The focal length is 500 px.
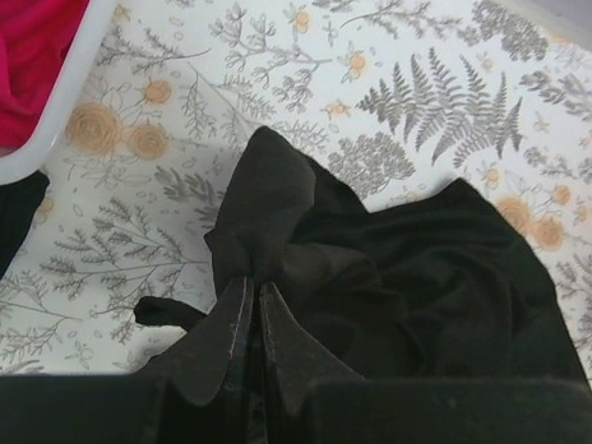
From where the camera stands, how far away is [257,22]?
1.319ft

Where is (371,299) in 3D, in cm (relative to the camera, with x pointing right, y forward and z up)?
(5.6, 38.0, -5.8)

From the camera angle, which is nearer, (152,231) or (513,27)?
(152,231)

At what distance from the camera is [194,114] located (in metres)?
0.384

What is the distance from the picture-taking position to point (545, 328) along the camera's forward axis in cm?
43.6

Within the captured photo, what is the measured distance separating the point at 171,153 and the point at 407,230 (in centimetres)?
19.7

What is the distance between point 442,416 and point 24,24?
332 mm

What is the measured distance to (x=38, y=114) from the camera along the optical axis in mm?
287

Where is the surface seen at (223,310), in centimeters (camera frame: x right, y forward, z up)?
(-1.7, 11.5, -2.1)

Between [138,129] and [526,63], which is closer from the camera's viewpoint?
[138,129]

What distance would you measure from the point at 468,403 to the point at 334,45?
1.371ft

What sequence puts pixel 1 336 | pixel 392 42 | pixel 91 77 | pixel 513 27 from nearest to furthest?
pixel 1 336
pixel 91 77
pixel 392 42
pixel 513 27

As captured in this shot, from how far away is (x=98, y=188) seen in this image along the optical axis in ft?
1.184

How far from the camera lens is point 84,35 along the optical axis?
0.268 m

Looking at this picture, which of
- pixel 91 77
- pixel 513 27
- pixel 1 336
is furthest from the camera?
pixel 513 27

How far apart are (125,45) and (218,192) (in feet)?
0.432

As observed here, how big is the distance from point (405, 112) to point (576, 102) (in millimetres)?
175

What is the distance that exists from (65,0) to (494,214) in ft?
1.183

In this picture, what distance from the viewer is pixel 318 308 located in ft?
1.174

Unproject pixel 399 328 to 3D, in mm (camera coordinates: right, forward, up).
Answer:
(79, 387, -81)

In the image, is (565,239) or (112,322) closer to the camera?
(112,322)

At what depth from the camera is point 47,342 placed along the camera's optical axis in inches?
13.56

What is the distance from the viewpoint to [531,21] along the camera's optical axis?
18.69 inches
